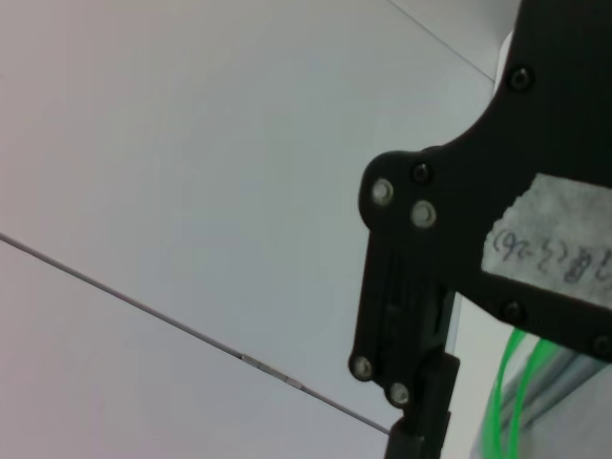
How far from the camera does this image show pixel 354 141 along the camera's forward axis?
0.531 meters

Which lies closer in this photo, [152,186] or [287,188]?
[152,186]

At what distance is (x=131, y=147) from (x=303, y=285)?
0.490ft

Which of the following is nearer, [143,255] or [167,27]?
[143,255]

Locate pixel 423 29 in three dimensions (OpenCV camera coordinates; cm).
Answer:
(11.7, -19.9, 64.6)

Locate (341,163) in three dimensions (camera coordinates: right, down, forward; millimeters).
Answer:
(29, -53, 513)

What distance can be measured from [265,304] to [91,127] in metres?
0.160

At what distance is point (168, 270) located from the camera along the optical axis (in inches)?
15.80

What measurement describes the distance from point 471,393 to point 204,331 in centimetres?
20.0

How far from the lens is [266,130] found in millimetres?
486

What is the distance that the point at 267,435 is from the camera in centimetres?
39.4

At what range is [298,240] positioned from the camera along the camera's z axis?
1.517 ft

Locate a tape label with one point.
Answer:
(558,254)

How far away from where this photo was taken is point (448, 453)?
17.68 inches

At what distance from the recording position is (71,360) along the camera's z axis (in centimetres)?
35.2

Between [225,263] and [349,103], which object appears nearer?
[225,263]

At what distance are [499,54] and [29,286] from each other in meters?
0.544

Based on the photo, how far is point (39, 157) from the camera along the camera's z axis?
0.386 metres
